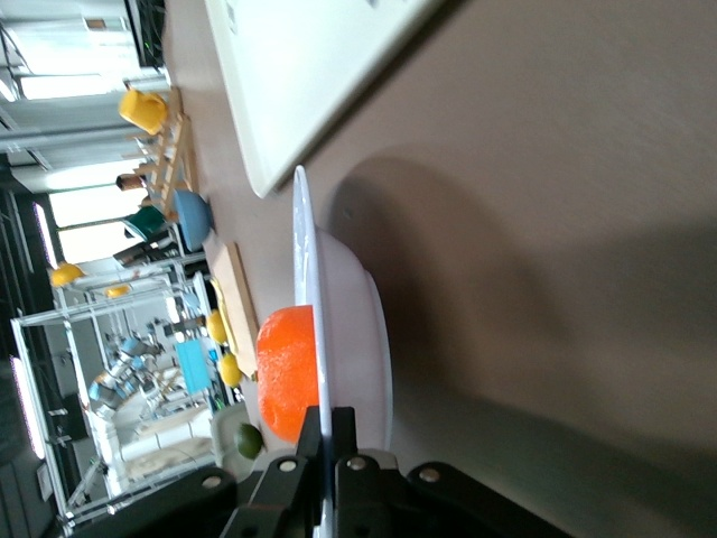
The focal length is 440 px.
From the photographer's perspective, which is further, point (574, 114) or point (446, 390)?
point (446, 390)

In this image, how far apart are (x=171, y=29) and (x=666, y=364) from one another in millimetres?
955

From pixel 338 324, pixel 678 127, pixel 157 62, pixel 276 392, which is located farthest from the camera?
pixel 157 62

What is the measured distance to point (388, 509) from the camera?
0.092m

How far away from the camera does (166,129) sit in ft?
3.209

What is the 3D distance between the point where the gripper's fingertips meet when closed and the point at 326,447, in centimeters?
3.0

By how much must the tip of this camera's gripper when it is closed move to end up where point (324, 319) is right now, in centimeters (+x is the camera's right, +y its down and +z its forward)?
(-0.3, -4.1, 0.1)

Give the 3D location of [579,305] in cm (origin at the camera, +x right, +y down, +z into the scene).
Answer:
(6.5, 1.0, 12.8)

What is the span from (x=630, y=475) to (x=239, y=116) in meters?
0.414

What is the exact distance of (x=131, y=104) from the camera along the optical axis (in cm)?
89.9

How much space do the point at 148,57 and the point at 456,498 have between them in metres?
1.281

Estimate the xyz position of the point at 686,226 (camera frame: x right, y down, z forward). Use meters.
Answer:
(0.074, -0.010, 0.097)

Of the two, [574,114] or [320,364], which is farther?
[320,364]

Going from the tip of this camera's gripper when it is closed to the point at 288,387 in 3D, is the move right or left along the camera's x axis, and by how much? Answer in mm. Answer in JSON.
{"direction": "left", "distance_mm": 21}

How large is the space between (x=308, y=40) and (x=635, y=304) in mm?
225

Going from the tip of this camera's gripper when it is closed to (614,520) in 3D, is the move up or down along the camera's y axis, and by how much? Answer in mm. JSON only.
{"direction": "down", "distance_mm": 18}

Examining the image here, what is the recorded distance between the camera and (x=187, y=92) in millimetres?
819

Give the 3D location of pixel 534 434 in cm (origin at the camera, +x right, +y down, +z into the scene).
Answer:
(6.4, 6.0, 15.9)

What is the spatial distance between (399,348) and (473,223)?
101 millimetres

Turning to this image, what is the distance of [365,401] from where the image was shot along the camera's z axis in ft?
0.544

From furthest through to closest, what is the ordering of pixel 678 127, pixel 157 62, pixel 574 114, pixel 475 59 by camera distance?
pixel 157 62 > pixel 475 59 > pixel 574 114 > pixel 678 127

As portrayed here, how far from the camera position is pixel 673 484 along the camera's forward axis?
114 millimetres

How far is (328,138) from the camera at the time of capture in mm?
268

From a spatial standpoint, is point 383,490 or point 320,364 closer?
point 383,490

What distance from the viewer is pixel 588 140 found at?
114 mm

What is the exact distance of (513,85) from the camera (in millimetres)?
132

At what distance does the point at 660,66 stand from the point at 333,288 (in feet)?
0.406
